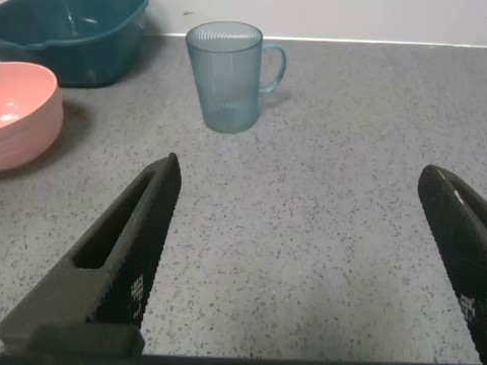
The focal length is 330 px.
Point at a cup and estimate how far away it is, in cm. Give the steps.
Position in the image: (224, 42)
Endpoints: (230, 22), (253, 124)
Span in pixels = √((253 − 230)² + (124 − 22)²) = 105 px
Real span ≈ 12.8 cm
Depth = focal length × real span / span in pixels = 330 × 12.8 / 105 = 40.2 cm
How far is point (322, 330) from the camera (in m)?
0.248
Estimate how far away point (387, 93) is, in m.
0.487
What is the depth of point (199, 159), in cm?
37.9
